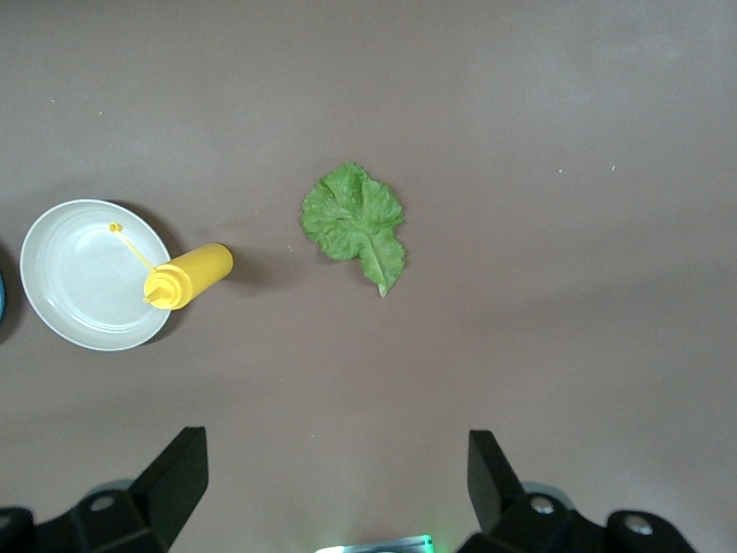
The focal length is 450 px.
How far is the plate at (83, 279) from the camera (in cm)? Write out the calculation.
Actual span ~ 20.0 cm
Edges: (94, 199), (94, 349)
Apparent span = 349 - 199 = 150 px
Distance from the camera = focal length * actual span / apparent span = 450 * 20.0 / 150 = 60.0 cm
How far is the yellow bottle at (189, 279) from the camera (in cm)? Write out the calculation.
Actual span ~ 4.3 cm
Edges: (179, 257), (196, 295)
Apparent span = sqrt((196 - 179)**2 + (295 - 257)**2) = 42 px
Distance from the camera = focal length * actual span / apparent span = 450 * 4.3 / 42 = 46.1 cm
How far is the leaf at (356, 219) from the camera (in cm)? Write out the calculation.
Actual span ~ 14.1 cm
Edges: (313, 188), (404, 255)
Apparent span = sqrt((404 - 313)**2 + (255 - 188)**2) = 113 px
Distance from the camera = focal length * actual span / apparent span = 450 * 14.1 / 113 = 56.2 cm
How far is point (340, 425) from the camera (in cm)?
63.5
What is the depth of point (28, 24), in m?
0.522
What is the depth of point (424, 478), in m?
0.652
